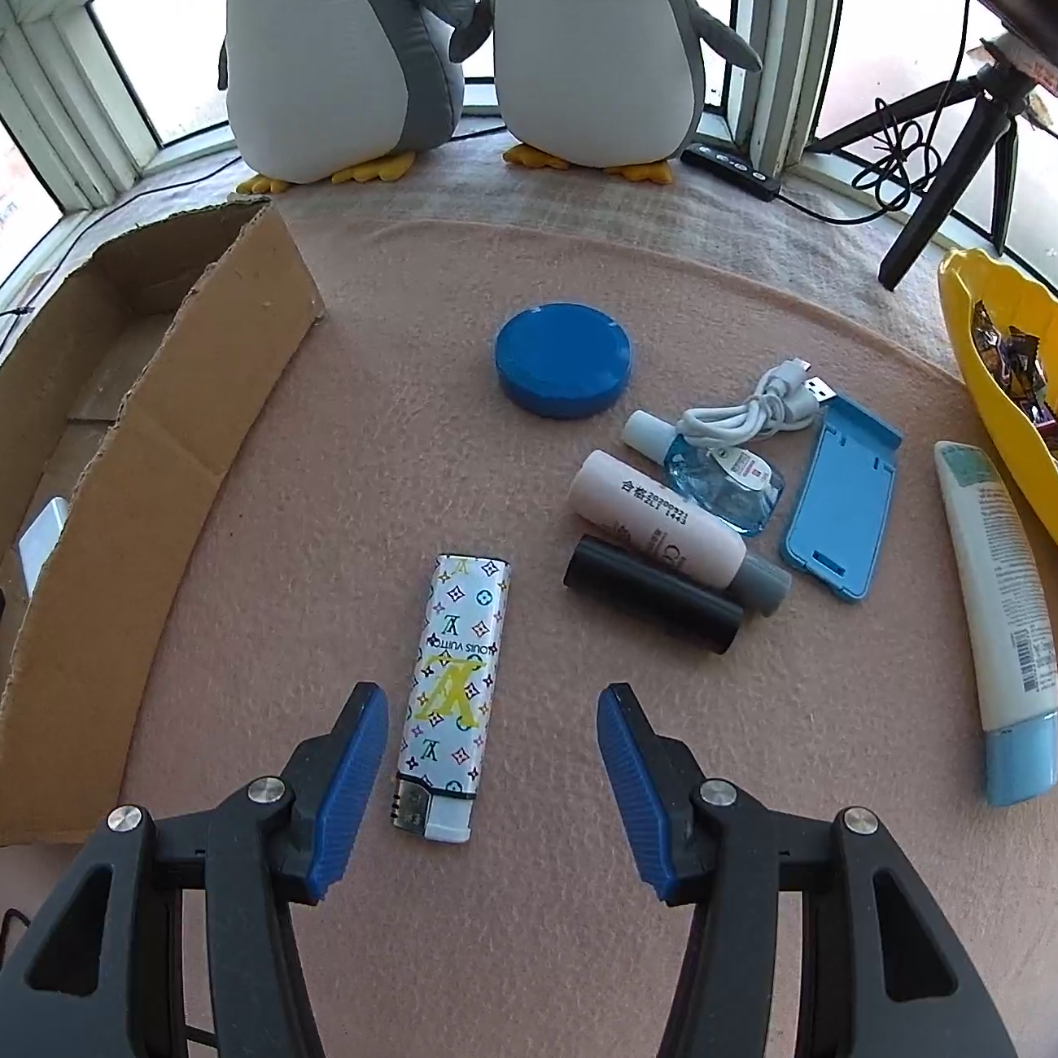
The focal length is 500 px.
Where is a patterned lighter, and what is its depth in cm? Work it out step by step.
Pixel: (449, 706)
Endpoints: (411, 690), (491, 703)
Apparent size = √((491 − 411)² + (703 − 690)²) = 81 px
Actual size ≈ 2.2 cm
Depth = focal length × actual size / apparent size = 500 × 2.2 / 81 = 13.6 cm
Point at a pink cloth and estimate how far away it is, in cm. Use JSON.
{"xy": [386, 453], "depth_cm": 17.2}
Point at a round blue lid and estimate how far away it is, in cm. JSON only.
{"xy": [562, 358], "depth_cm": 16.3}
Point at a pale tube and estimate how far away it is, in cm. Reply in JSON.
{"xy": [617, 497], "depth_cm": 13.7}
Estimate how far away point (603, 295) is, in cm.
18.9
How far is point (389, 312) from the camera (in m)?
0.198
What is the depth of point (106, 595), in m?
0.124
